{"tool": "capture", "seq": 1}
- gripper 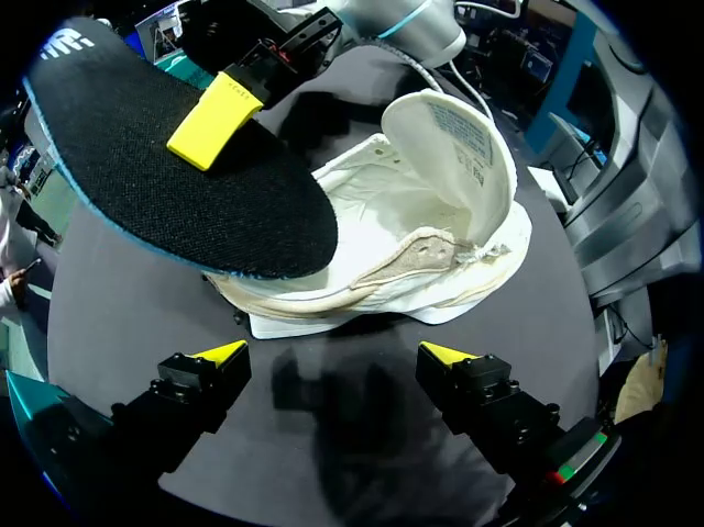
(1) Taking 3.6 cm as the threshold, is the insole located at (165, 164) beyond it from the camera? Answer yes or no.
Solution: Yes
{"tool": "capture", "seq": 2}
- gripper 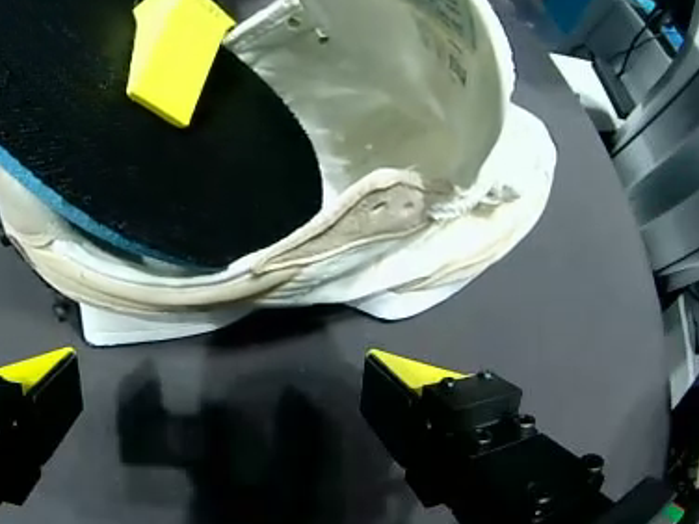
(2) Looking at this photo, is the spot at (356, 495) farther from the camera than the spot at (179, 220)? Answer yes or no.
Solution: Yes
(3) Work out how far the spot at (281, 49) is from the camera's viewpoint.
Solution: It's about 12.9 cm away.
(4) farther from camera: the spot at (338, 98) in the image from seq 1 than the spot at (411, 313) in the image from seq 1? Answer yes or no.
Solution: Yes
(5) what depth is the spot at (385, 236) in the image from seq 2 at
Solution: Around 12.6 cm.
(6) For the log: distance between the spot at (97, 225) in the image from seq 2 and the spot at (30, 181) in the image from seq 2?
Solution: I get 1.8 cm.
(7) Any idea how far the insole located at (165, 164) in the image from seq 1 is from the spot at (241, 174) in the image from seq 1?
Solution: It's about 3.4 cm.
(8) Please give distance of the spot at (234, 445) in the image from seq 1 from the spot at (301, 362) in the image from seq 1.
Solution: It's about 10.6 cm.
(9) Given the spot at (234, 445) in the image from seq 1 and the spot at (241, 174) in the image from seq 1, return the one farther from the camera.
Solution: The spot at (234, 445) in the image from seq 1 sits farther back.
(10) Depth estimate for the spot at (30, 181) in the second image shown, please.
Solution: Around 5.7 cm.
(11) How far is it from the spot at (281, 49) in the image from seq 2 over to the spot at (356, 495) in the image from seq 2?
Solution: Estimated: 20.6 cm.
